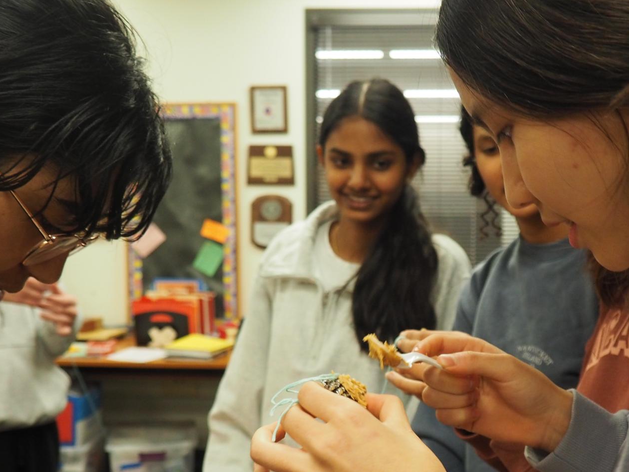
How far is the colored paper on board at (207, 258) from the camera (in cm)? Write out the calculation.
Edge pixels: (217, 243), (202, 274)
Actual span ≈ 21.7 cm
Apparent span = √((217 - 202)² + (274 - 243)²) = 34 px
Focal length ≈ 790 px
Depth = focal length × actual span / apparent span = 790 × 21.7 / 34 = 504.2 cm
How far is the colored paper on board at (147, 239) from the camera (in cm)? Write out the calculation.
Edge pixels: (161, 229), (136, 254)
Actual span ≈ 21.7 cm
Apparent span = √((161 - 136)² + (254 - 229)²) = 35 px
Depth = focal length × actual span / apparent span = 790 × 21.7 / 35 = 489.8 cm
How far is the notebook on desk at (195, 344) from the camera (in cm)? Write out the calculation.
Edge pixels: (167, 344), (231, 348)
Actual span ≈ 34.9 cm
Apparent span = √((231 - 167)² + (348 - 344)²) = 64 px
Depth = focal length × actual span / apparent span = 790 × 34.9 / 64 = 430.8 cm
